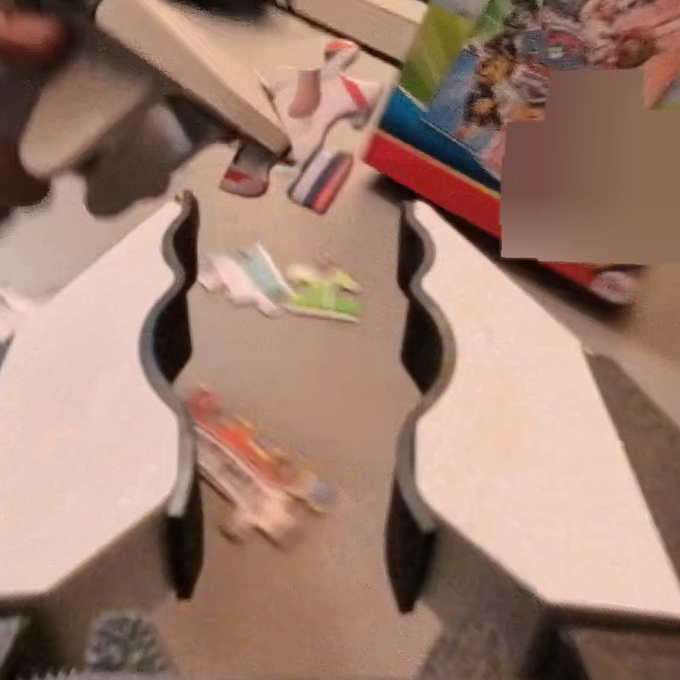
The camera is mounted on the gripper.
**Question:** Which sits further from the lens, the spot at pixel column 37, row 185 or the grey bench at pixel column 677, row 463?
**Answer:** the spot at pixel column 37, row 185

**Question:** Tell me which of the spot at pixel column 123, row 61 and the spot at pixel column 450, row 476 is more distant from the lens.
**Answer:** the spot at pixel column 123, row 61

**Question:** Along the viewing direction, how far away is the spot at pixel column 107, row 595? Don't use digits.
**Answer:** sixty-eight millimetres

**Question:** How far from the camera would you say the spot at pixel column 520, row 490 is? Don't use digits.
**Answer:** seventy-six millimetres

